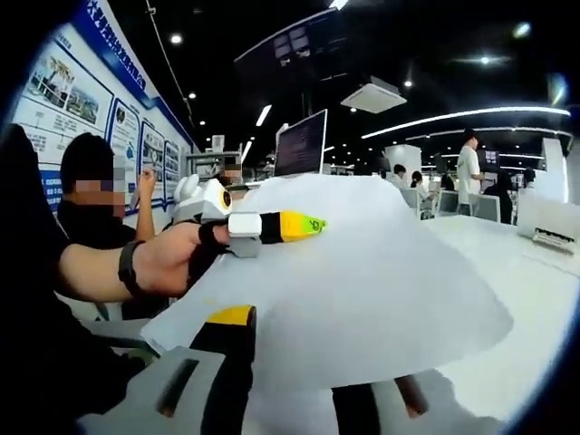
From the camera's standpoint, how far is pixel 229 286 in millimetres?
161

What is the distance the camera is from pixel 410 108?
298.5cm

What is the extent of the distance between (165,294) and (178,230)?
76 millimetres

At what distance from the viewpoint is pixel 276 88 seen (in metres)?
0.656

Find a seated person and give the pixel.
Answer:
[91,199]

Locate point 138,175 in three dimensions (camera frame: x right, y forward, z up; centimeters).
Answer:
(-184.3, 172.2, 54.6)

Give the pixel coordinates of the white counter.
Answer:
[535,272]

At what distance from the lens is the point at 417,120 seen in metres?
3.206

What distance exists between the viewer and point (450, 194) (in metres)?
1.761

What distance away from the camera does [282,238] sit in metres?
0.189

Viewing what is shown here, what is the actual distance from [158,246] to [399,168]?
3.369m

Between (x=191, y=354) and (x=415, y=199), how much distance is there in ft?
9.377

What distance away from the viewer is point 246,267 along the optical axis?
180mm

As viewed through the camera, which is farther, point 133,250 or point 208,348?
point 133,250

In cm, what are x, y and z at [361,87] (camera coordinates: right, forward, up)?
(110.1, 230.1, 207.6)

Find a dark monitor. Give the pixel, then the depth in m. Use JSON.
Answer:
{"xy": [301, 145], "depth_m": 0.665}

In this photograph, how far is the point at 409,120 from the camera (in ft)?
11.054

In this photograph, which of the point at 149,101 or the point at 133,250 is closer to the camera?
the point at 133,250

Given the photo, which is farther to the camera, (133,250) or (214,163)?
(214,163)

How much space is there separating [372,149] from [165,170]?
535.1cm
